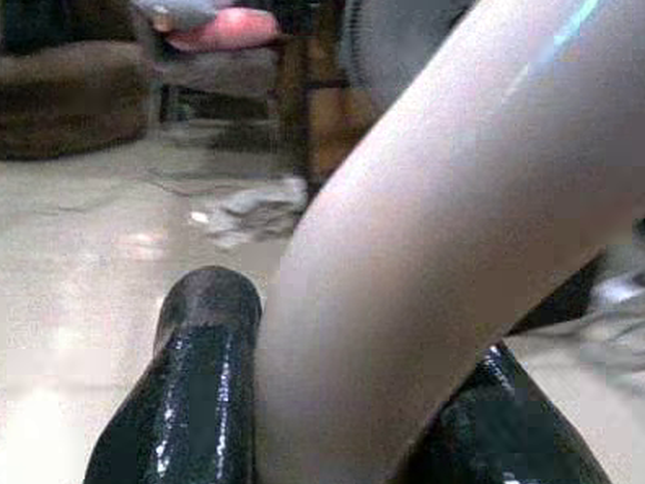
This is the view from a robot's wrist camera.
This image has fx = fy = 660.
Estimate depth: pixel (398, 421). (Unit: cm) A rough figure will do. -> It's 6 centimeters away.
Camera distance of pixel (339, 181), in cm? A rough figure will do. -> Pixel (339, 181) sits about 7 centimeters away.
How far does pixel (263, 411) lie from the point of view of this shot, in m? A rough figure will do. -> Pixel (263, 411) sits about 0.07 meters away.
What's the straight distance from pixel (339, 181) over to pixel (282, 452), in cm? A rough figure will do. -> Just about 3 centimeters.
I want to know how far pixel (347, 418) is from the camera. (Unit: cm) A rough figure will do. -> Depth: 6 centimeters.
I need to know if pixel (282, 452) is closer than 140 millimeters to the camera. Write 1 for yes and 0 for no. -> 1
